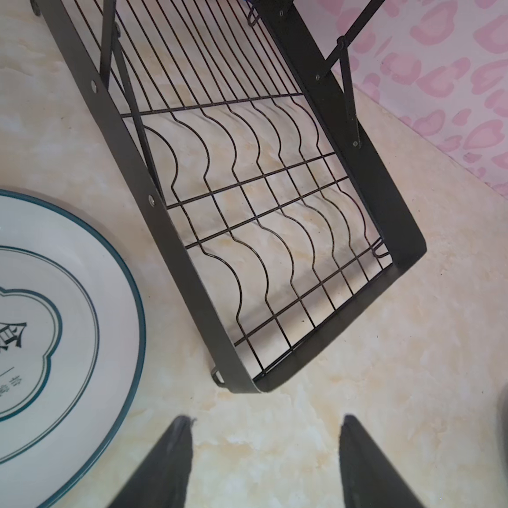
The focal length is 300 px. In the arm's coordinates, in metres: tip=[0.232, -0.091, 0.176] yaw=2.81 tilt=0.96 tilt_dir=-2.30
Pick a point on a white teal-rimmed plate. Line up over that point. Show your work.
White teal-rimmed plate: at (0, 323)
Where the gripper would land: (155, 412)
Gap right in the image ≈ -0.108 m
Gap up in the image ≈ 0.054 m
Image right, in the arm's axes = (cos(yaw), sin(yaw)) = (cos(2.81), sin(2.81)) = (-0.946, 0.326)
Image up, in the arm's axes = (-sin(yaw), cos(yaw)) = (-0.326, -0.946)
Move = gap right × image right + gap up × image up = -0.108 × (-0.946, 0.326) + 0.054 × (-0.326, -0.946) = (0.085, -0.086) m
New position = tip + move = (0.232, -0.091) + (0.085, -0.086) = (0.317, -0.177) m
Distance to move = √(0.085² + (-0.086)²) = 0.121 m
Lined up already (within 0.02 m)? 0.121 ≥ 0.02, so no
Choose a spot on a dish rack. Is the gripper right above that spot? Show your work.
Dish rack: at (276, 213)
Where the gripper would land: (155, 412)
Gap right in the image ≈ 0.108 m
Gap up in the image ≈ 0.191 m
Image right, in the arm's axes = (cos(yaw), sin(yaw)) = (cos(2.81), sin(2.81)) = (-0.946, 0.326)
Image up, in the arm's axes = (-sin(yaw), cos(yaw)) = (-0.326, -0.946)
Move = gap right × image right + gap up × image up = 0.108 × (-0.946, 0.326) + 0.191 × (-0.326, -0.946) = (-0.164, -0.145) m
New position = tip + move = (0.232, -0.091) + (-0.164, -0.145) = (0.068, -0.236) m
Distance to move = √((-0.164)² + (-0.145)²) = 0.219 m
Lined up (within 0.02 m)? 0.219 ≥ 0.02, so no
